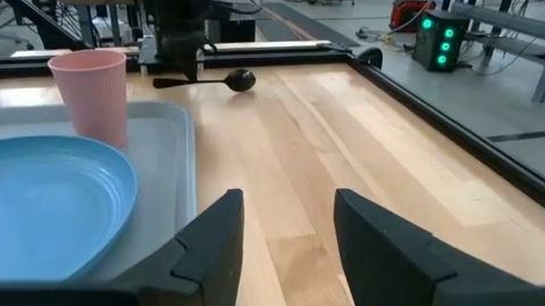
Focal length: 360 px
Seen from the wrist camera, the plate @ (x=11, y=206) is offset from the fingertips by 242 mm to the left.
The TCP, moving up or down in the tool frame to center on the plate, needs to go 120 mm down.
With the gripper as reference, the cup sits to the left.
